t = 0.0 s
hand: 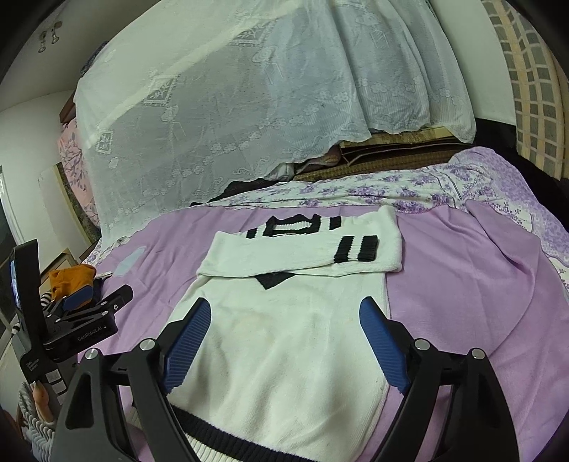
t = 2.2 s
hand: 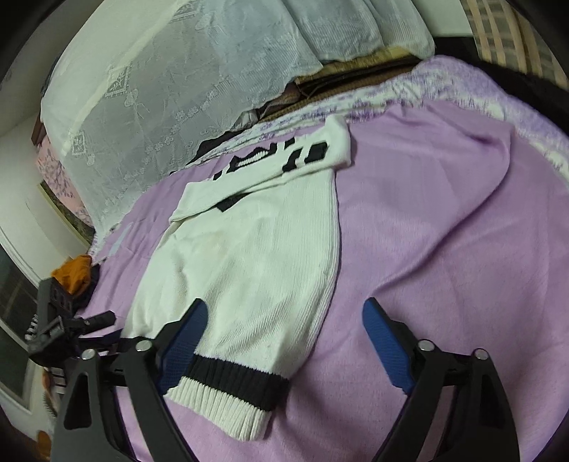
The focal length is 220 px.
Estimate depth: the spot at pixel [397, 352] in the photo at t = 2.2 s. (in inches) 2.8 inches, roughly.
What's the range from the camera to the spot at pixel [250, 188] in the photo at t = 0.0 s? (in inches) The camera is 33.9 inches from the spot at pixel [250, 188] in the photo at t = 0.0 s.
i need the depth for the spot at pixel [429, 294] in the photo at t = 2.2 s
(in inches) Maybe 4.8 inches.
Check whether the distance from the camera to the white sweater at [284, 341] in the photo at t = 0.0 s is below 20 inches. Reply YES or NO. YES
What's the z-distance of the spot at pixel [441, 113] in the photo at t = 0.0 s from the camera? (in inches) Close to 21.2 inches.
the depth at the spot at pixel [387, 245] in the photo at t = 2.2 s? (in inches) I'd estimate 6.5 inches.
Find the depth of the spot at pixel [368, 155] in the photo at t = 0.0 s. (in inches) It's roughly 26.7 inches from the lens.
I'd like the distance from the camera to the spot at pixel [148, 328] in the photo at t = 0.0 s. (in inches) I'd estimate 12.6 inches.
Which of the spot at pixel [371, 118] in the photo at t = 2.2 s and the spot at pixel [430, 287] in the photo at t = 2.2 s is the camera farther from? The spot at pixel [371, 118] in the photo at t = 2.2 s is further away.
